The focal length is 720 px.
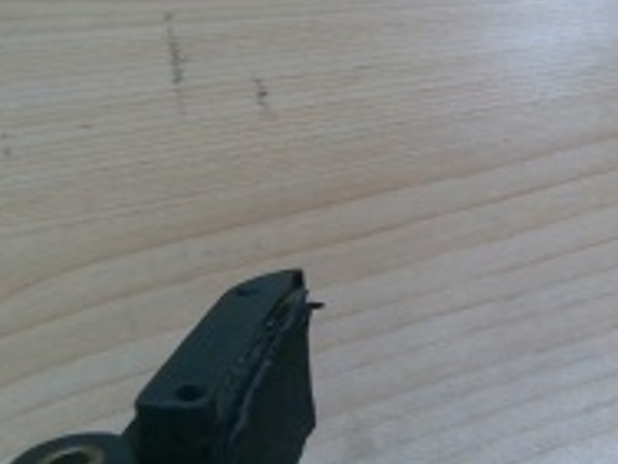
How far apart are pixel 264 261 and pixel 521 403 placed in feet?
0.220

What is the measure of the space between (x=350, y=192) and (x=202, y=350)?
107 mm

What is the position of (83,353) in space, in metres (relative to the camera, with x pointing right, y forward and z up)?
(-0.046, 0.160, -0.026)

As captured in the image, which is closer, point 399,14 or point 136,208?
point 136,208

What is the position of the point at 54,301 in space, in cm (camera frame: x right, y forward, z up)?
(-5.5, 16.8, -1.5)

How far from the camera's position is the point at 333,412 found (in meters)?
0.148

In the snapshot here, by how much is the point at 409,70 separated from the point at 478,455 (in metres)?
0.114

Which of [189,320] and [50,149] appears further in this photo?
[50,149]

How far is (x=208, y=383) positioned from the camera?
0.073 metres

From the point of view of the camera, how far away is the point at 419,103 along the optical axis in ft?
0.654

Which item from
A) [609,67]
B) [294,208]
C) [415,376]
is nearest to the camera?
[415,376]

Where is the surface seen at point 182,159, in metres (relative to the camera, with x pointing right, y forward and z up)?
(-0.031, 0.190, 0.018)

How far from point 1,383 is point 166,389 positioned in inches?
3.84

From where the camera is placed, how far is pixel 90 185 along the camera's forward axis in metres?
0.186

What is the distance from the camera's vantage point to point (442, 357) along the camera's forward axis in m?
0.154

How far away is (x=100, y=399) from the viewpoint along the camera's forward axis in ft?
0.503

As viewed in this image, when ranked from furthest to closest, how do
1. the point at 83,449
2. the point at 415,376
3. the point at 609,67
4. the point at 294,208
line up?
the point at 609,67 → the point at 294,208 → the point at 415,376 → the point at 83,449

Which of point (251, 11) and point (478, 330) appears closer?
point (478, 330)

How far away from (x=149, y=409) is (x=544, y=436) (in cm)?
9.9

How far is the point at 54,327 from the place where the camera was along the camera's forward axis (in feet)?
0.538

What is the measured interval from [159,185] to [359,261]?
54mm

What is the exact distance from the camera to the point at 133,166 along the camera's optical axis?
0.622 ft

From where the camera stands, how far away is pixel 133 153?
19.2cm
